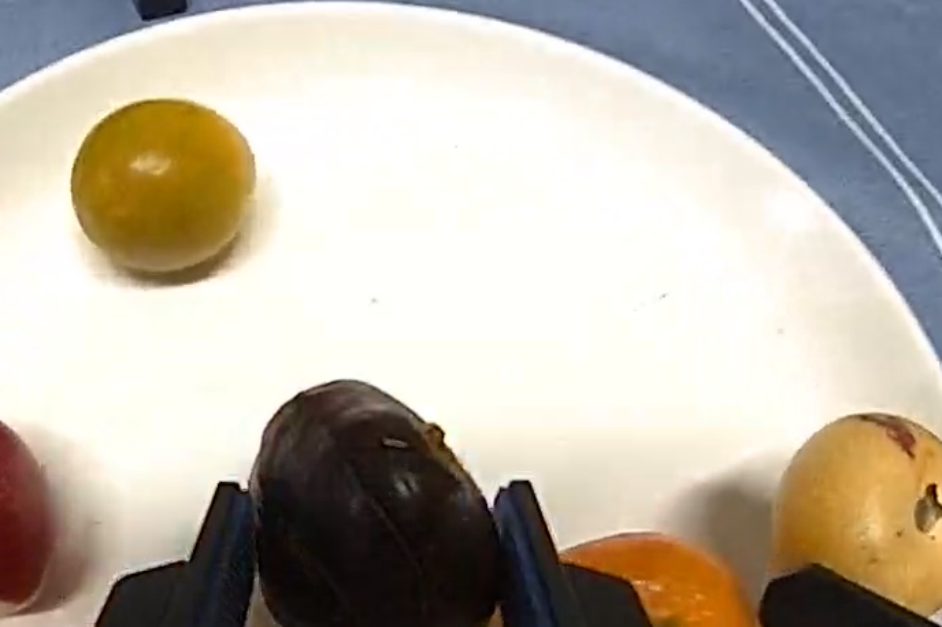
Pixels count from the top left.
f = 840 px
Operator: To make 'the dark purple fruit @ (378, 551) is ___ the camera than the yellow-green fruit @ (162, 188)' true, which would you put in the blank, farther from or closer to?
1. closer to
2. farther from
Robot: 1
Operator: If they were matching objects, which would take up more pixels in this wrist-camera shot, the yellow-green fruit @ (162, 188) or the dark purple fruit @ (378, 551)?
1. the dark purple fruit
2. the yellow-green fruit
Robot: 1
Operator: If I poke the yellow-green fruit @ (162, 188) on its right side, will it slide toward the centre of the photo?
1. no
2. yes
Robot: 1
Operator: Reading the image from its top edge downward, does the yellow-green fruit @ (162, 188) come after the dark purple fruit @ (378, 551)?
1. no
2. yes
Robot: 1
Operator: With sorted(objs, key=lambda o: o.x), would the yellow-green fruit @ (162, 188) appear before or after a detection at the image's centre column?
1. before
2. after
Robot: 1
